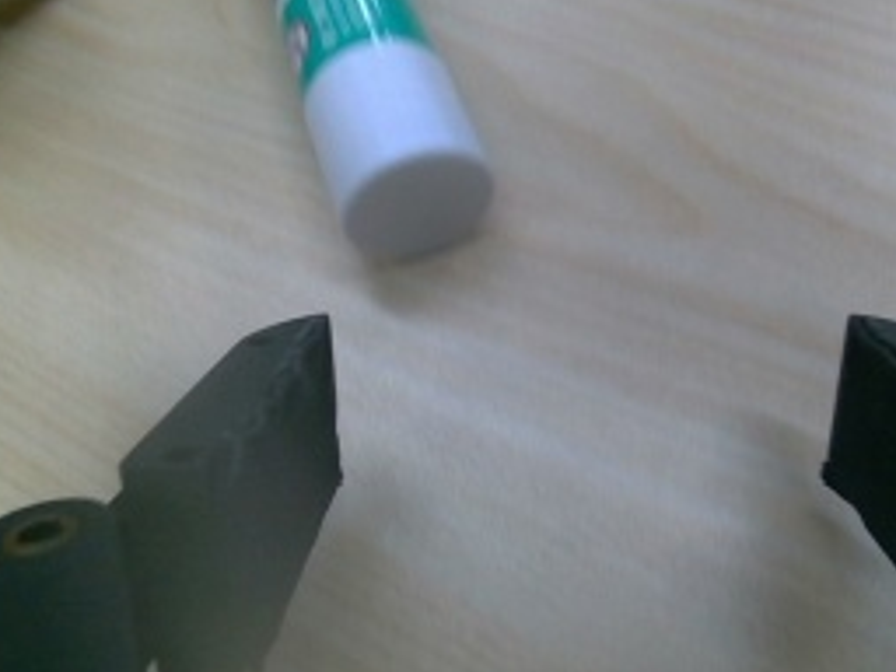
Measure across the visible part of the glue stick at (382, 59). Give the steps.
Actual span ≈ 2.3 cm
Endpoints: (302, 90), (430, 42)
Span in pixels = √((430 − 302)² + (90 − 42)²) = 137 px
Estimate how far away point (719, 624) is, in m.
0.10
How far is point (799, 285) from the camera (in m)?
0.13
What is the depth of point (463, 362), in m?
0.12
